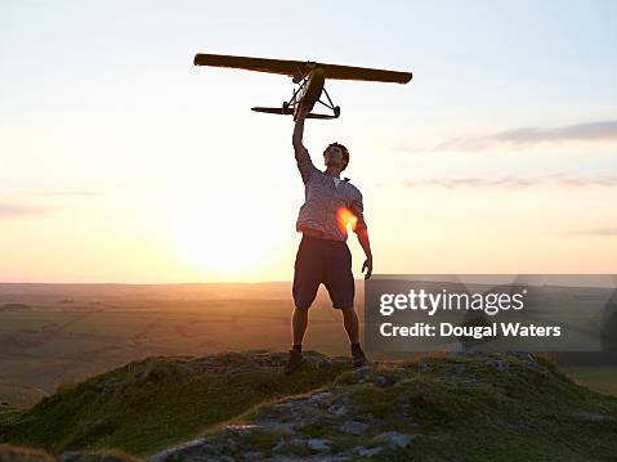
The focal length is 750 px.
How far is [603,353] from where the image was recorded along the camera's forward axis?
68.4 metres

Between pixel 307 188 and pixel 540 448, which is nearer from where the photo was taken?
pixel 540 448

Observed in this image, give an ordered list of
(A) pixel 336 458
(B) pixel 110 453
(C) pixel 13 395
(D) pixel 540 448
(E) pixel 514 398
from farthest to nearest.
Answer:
1. (C) pixel 13 395
2. (E) pixel 514 398
3. (D) pixel 540 448
4. (A) pixel 336 458
5. (B) pixel 110 453

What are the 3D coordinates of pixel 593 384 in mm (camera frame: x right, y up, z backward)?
(19739, -10626, -52357)

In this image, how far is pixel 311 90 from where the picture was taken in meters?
13.5

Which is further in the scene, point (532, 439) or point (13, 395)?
point (13, 395)

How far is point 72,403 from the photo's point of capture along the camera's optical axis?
13530 mm

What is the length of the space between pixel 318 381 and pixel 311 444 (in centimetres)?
359

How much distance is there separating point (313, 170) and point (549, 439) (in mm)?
5185

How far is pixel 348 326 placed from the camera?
471 inches

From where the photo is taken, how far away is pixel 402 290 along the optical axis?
39.5 m

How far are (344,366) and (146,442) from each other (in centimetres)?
355

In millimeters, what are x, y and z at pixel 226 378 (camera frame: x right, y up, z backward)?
(-1358, -2436, -12296)

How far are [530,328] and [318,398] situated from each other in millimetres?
63579

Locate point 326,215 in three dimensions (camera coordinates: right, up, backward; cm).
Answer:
(28, 24, -1159)

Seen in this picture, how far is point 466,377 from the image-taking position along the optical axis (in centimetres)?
1150

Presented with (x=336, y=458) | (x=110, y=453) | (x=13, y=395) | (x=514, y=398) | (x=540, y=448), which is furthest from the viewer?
(x=13, y=395)

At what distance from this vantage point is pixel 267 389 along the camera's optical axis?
1176 cm

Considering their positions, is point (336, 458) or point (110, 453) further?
point (336, 458)

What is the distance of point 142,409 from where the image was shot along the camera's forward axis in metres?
11.8

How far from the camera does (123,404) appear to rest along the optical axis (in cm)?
1212

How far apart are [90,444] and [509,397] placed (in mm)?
6222

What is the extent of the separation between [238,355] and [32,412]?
4.07 m
